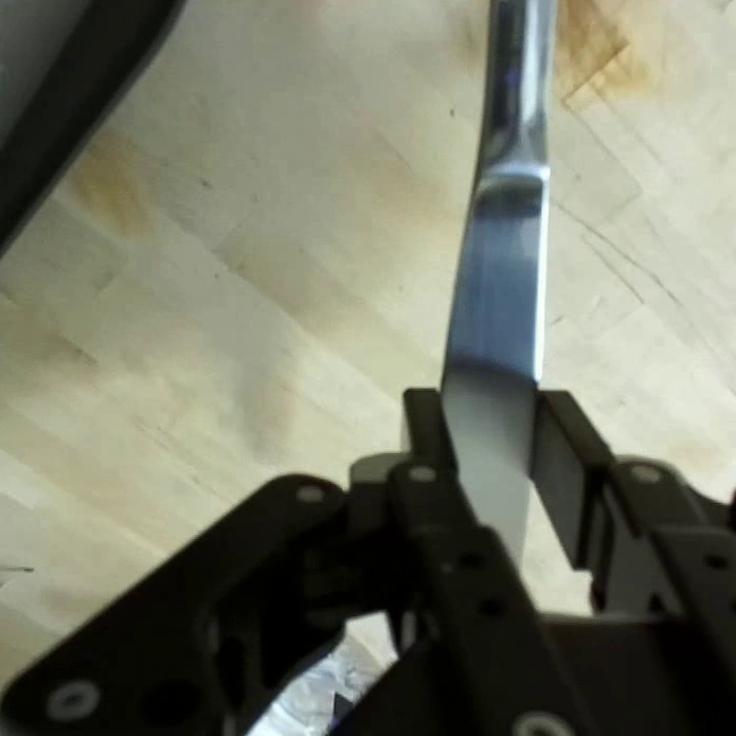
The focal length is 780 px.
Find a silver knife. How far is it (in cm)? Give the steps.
Location: (504, 282)
Endpoints: (459, 264), (547, 271)
Apparent size = sqrt((547 - 459)**2 + (271 - 264)**2) = 88 px
Physical size ~ 1.7 cm
Distance = focal length * physical size / apparent size = 780 * 1.7 / 88 = 15.1 cm
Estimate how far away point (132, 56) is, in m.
0.20
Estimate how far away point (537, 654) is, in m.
0.08
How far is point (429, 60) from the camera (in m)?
0.23
